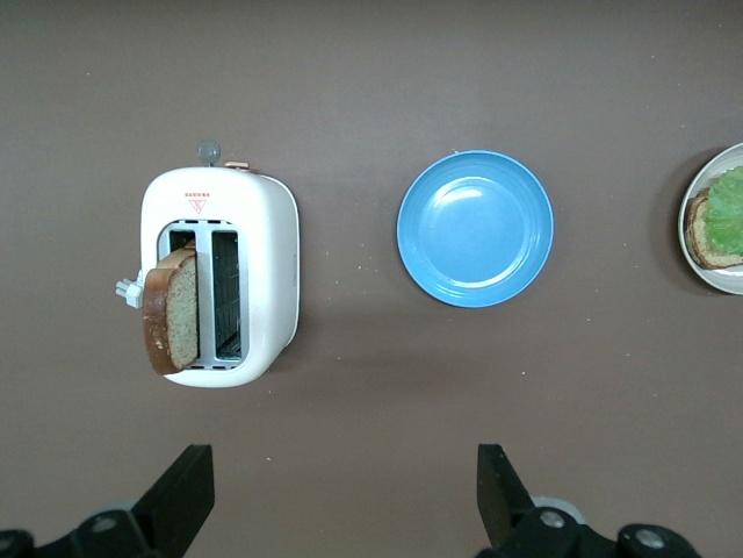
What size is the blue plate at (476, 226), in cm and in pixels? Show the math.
True size ≈ 19.8 cm
Edges: (475, 151), (475, 307)
Size in pixels = 307 - 151 = 156 px
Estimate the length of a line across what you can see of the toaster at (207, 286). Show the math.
True size ≈ 21.8 cm
Edges: (207, 166), (207, 386)
Size in pixels = 386 - 166 = 220 px
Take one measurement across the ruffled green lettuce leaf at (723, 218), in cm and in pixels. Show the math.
True size ≈ 9.6 cm
Edges: (723, 174), (723, 251)
Size in pixels = 251 - 174 = 77 px
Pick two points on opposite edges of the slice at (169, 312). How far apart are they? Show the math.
True size ≈ 10.5 cm
Edges: (168, 254), (171, 372)
Size in pixels = √((171 - 168)² + (372 - 254)²) = 118 px
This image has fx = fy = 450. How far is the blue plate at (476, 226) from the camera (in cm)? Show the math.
Depth = focal length · true size / size in pixels = 450 · 19.8 / 156 = 57.1 cm
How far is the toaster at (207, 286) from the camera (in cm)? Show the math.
Depth = focal length · true size / size in pixels = 450 · 21.8 / 220 = 44.6 cm
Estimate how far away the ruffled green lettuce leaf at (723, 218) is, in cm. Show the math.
Depth = focal length · true size / size in pixels = 450 · 9.6 / 77 = 56.1 cm
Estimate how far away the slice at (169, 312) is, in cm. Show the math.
Depth = focal length · true size / size in pixels = 450 · 10.5 / 118 = 40.0 cm
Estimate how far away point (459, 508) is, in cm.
65.3
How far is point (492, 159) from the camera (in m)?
0.56
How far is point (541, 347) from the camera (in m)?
0.62
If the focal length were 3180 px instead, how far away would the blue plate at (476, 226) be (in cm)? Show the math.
Depth = focal length · true size / size in pixels = 3180 · 19.8 / 156 = 403.6 cm
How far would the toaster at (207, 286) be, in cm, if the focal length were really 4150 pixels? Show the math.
Depth = focal length · true size / size in pixels = 4150 · 21.8 / 220 = 411.2 cm
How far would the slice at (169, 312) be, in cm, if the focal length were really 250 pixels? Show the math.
Depth = focal length · true size / size in pixels = 250 · 10.5 / 118 = 22.2 cm
